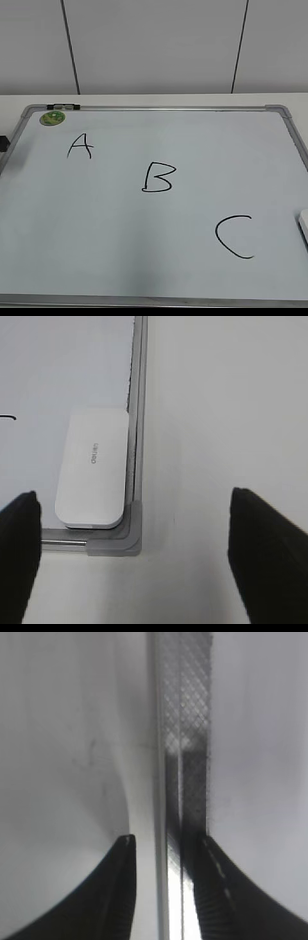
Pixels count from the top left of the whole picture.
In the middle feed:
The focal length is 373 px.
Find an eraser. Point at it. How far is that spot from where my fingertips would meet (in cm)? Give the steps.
Where the fingertips would meet: at (133, 516), depth ~ 12.1 cm
Eraser: at (93, 467), depth ~ 36.9 cm
Ahead = object depth - fingertip depth = 36.9 - 12.1 = 24.8 cm
Right of the fingertips ~ -4.2 cm
Down from the fingertips ~ 0.4 cm
Straight-line distance = sqrt(ahead**2 + right**2 + down**2) = sqrt(24.8**2 + (-4.2)**2 + 0.4**2) = 25.2 cm
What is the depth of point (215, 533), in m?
0.339
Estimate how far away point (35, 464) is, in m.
0.379
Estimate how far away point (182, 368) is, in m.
0.470
